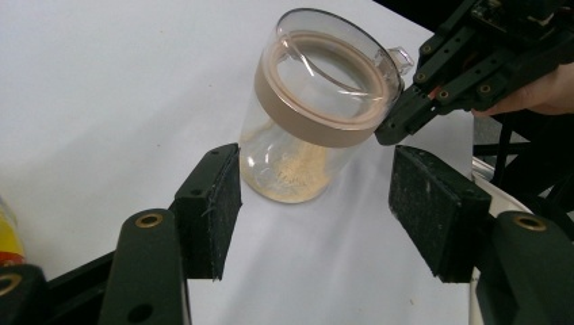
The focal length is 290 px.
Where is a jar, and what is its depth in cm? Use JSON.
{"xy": [328, 83], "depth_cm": 15.8}
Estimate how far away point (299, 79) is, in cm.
16.1
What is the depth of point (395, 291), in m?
0.209
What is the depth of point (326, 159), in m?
0.186
